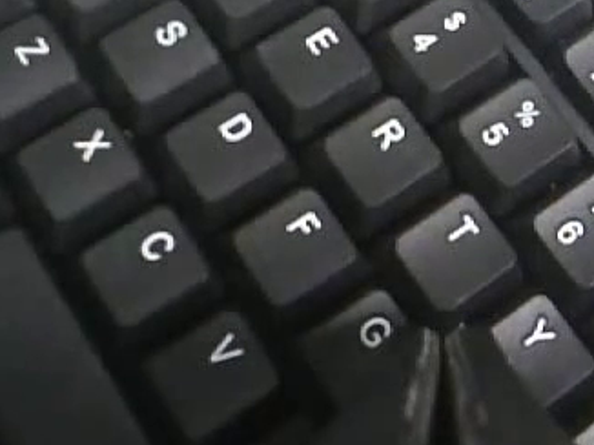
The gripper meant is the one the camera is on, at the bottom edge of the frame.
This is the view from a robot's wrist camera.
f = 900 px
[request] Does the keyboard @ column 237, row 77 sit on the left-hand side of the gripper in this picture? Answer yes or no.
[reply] yes
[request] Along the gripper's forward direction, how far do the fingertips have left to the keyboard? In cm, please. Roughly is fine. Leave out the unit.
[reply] 4
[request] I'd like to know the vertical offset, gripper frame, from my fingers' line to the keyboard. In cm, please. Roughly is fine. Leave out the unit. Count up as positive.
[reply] +4
